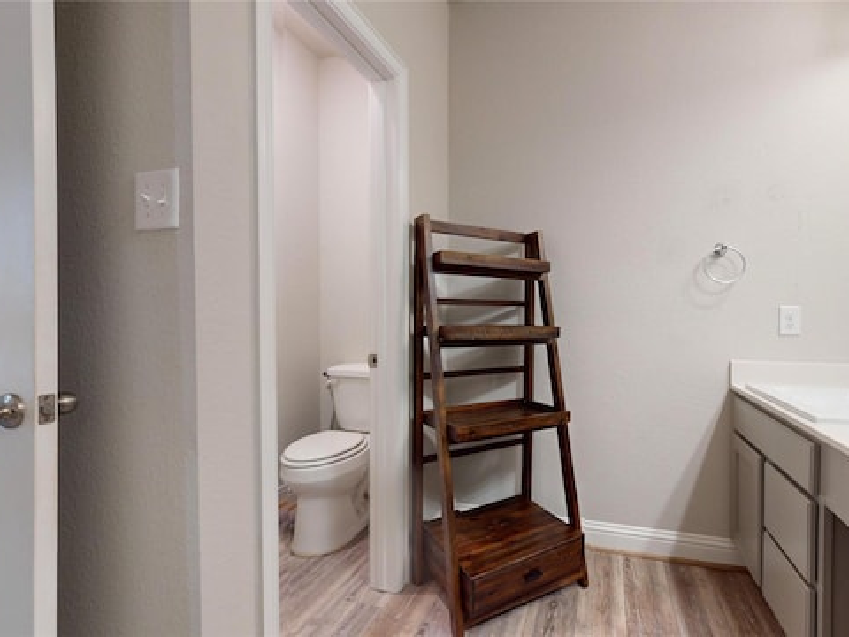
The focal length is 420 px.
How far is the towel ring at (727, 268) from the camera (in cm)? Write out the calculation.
Endpoints: (736, 247), (710, 281)
Real span ≈ 17.5 cm
Span in pixels = √((736 - 710)² + (281 - 247)²) = 43 px
Distance = focal length × real span / span in pixels = 420 × 17.5 / 43 = 170.9 cm
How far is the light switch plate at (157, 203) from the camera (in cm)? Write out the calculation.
Endpoints: (157, 169), (157, 230)
Real span ≈ 11.4 cm
Span in pixels = 230 - 169 = 61 px
Distance = focal length × real span / span in pixels = 420 × 11.4 / 61 = 78.5 cm
